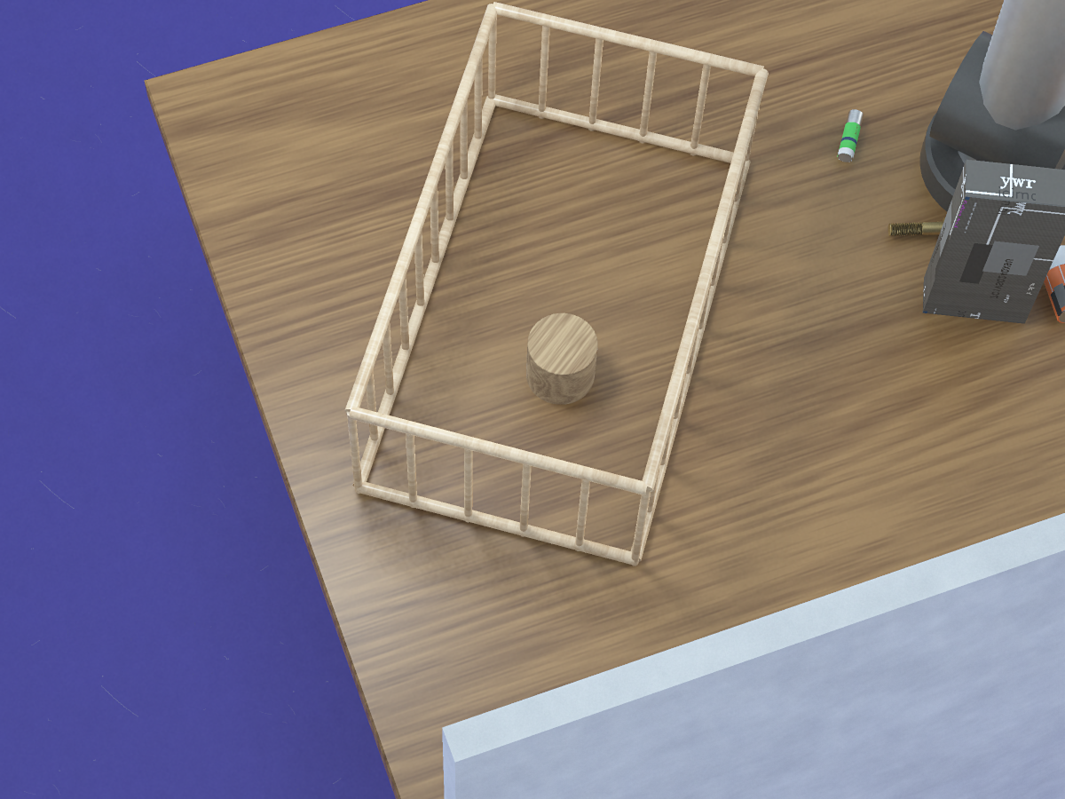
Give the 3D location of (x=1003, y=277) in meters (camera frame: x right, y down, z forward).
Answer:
(0.402, -0.104, 1.916)

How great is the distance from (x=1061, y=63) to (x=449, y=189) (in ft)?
1.726

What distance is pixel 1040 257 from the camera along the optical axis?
6.176 ft

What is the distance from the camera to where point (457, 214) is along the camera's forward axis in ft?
6.591

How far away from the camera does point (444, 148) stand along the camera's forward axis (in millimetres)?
1872

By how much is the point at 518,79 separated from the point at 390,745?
653 mm

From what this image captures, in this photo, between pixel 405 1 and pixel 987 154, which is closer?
pixel 987 154

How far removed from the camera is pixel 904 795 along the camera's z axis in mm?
1613

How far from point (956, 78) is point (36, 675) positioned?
125.4 centimetres

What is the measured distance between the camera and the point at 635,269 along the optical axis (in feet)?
6.552

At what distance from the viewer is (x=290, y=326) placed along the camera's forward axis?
1962 mm

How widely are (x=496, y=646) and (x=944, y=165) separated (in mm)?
601

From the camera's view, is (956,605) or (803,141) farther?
(803,141)

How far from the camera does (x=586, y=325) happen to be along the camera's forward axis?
1906mm

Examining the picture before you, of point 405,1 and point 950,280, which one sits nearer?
point 950,280

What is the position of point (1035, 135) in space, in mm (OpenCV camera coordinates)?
(430, -226, 1922)

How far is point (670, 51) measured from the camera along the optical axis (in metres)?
1.925
